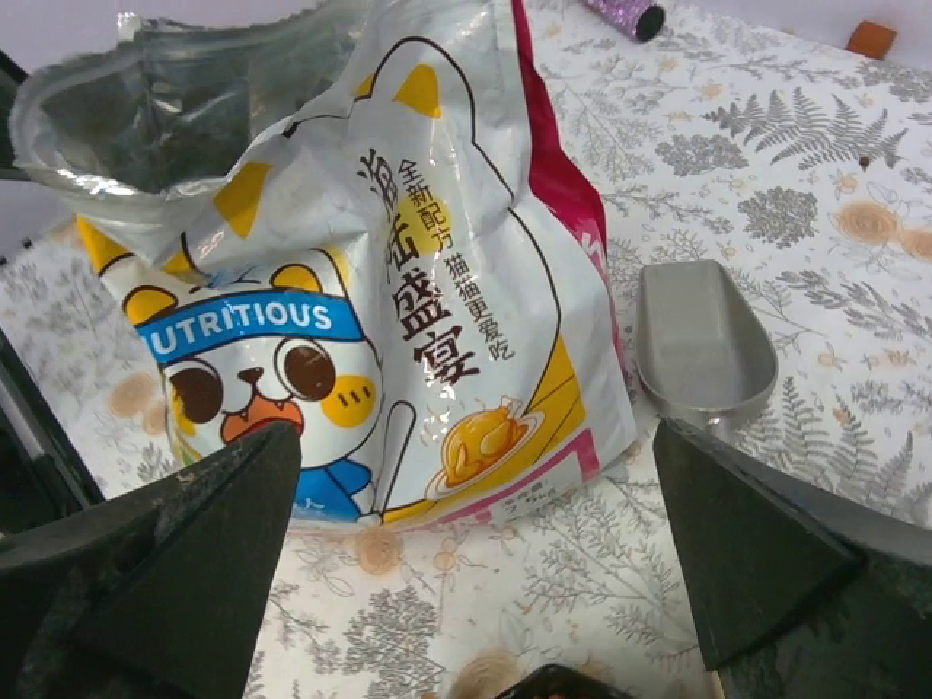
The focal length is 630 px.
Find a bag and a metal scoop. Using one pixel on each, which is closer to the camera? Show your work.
Bag: pixel (347, 236), depth ≈ 20.9 cm
Metal scoop: pixel (707, 357), depth ≈ 41.7 cm
Compare the depths: 20.9 < 41.7
Answer: bag
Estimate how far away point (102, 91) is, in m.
0.203
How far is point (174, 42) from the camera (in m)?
0.217
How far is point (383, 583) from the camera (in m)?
0.380
